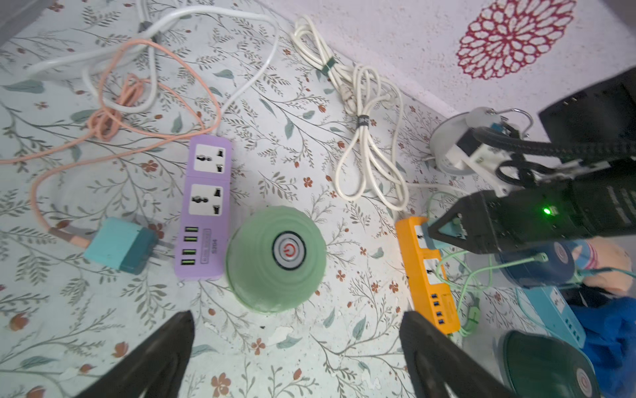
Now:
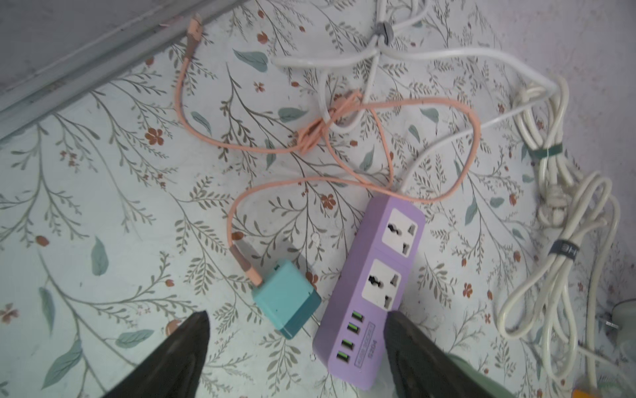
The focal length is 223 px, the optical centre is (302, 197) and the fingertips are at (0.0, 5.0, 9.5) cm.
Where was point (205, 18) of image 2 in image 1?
out of view
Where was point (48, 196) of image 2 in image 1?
out of view
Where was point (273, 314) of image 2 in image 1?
[105, 259]
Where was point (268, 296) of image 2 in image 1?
[95, 248]
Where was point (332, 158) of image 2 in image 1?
[141, 134]
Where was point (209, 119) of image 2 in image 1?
out of view
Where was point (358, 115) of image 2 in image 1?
[151, 95]
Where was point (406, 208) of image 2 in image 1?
[209, 140]
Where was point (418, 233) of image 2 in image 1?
[229, 154]
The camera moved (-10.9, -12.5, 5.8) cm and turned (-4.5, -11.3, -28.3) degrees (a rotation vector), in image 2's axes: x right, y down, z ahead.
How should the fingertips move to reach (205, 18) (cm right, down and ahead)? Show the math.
Match in image 1: out of view, so can't triangulate
Estimated depth: about 20.7 cm
Right of the camera: about -9.0 cm
Down from the camera: about -15.6 cm
From the fingertips = (right, down, depth) - fingertips = (-9.0, -15.6, 20.7) - (0.0, 5.0, 9.5) = (-9.0, -20.6, 11.2) cm
Would the fingertips close on that exact spot? no
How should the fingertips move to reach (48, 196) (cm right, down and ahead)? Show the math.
Match in image 1: out of view, so can't triangulate
Estimated depth: about 15.8 cm
Right of the camera = (x - centre x) * depth / focal length = (48 - 302) * 15.8 / 223 = -18.0 cm
Down from the camera = (y - centre y) * depth / focal length = (196 - 197) * 15.8 / 223 = -0.1 cm
From the fingertips = (right, down, depth) - fingertips = (-18.0, -0.1, 15.8) - (0.0, 5.0, 9.5) = (-18.0, -5.1, 6.3) cm
Would the fingertips close on that exact spot? no
